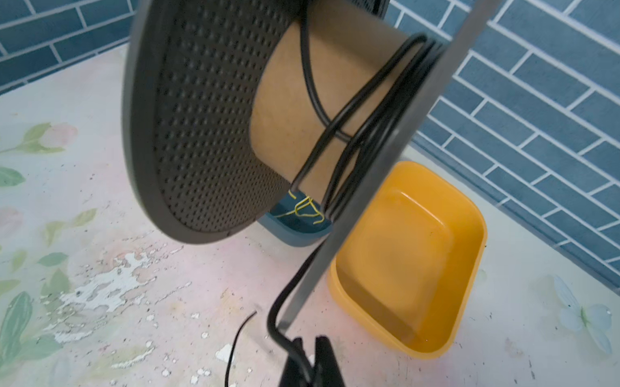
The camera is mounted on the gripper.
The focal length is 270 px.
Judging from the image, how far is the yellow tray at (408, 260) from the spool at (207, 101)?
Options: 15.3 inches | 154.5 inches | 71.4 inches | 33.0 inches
15.3 inches
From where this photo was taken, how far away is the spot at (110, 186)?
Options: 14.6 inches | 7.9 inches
14.6 inches
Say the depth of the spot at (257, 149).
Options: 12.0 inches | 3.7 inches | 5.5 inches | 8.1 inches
5.5 inches
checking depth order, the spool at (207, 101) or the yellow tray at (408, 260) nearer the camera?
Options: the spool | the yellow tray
the spool
